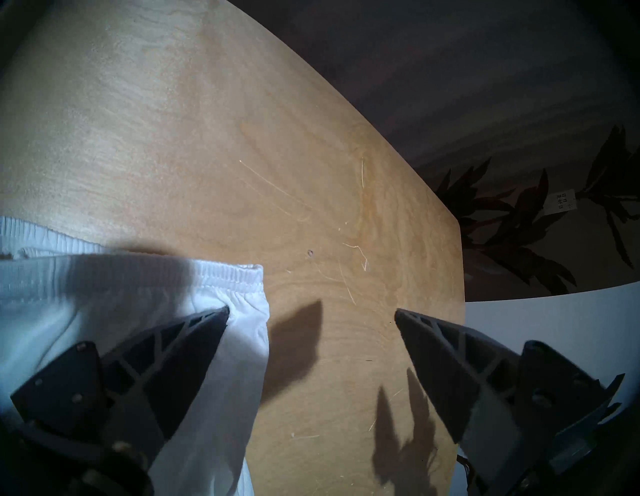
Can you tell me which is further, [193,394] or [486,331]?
[486,331]

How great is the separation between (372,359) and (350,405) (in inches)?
1.80

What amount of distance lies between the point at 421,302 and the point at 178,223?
0.295 metres

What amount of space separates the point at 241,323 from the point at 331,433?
0.122 metres

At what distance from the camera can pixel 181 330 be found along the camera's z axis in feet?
0.272

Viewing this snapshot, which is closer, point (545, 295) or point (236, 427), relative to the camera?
point (236, 427)

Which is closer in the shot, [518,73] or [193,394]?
[193,394]

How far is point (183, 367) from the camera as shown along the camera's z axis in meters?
0.074

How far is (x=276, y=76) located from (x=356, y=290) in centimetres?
19.8

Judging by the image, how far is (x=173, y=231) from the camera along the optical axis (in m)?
0.122

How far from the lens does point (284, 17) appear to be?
600 mm

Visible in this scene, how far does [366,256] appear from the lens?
23.8 centimetres

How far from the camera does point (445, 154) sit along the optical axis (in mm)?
940

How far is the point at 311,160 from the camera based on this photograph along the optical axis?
0.669 feet

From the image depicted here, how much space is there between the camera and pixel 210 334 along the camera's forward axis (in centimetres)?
9.3

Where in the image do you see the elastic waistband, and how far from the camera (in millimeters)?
[225,273], 131 millimeters

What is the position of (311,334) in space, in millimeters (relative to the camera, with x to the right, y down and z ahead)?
(-4, 64, 175)

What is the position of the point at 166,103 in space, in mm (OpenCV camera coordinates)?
(-87, -83, 126)
